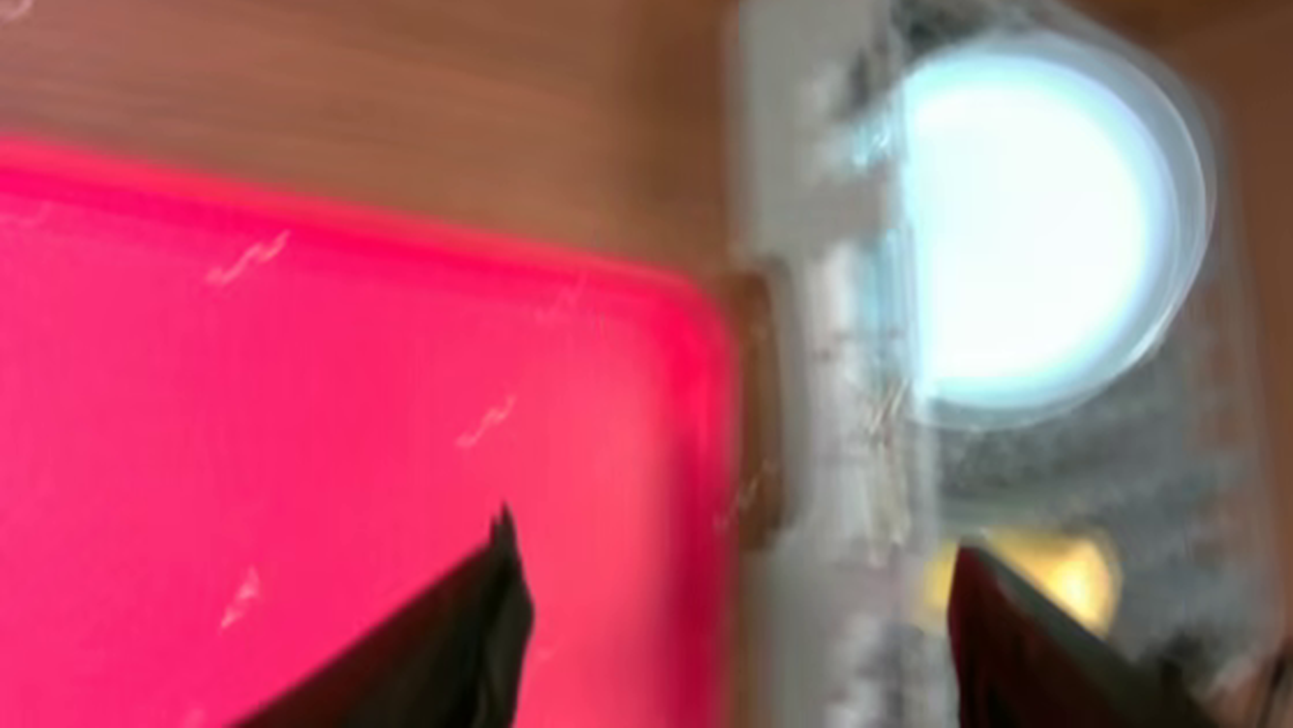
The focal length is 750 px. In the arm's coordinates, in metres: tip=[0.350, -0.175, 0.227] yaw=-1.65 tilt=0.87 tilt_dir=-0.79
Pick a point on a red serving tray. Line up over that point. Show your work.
Red serving tray: pixel (310, 377)
Where the gripper would land: (351, 478)
Offset right in the image ≈ -0.018 m
Offset up in the image ≈ 0.037 m
Image right, in the arm's axes = (cos(yaw), sin(yaw)) = (cos(-1.65), sin(-1.65)) = (-0.079, -0.997)
Image up, in the arm's axes = (-sin(yaw), cos(yaw)) = (0.997, -0.079)
Move = offset right * image right + offset up * image up = -0.018 * (-0.079, -0.997) + 0.037 * (0.997, -0.079) = (0.038, 0.015) m
New position = tip + move = (0.350, -0.175) + (0.038, 0.015) = (0.388, -0.160) m
Length of the move = sqrt(0.038^2 + 0.015^2) = 0.041 m
Lined up to begin with (within 0.02 m)? 0.041 >= 0.02, so no
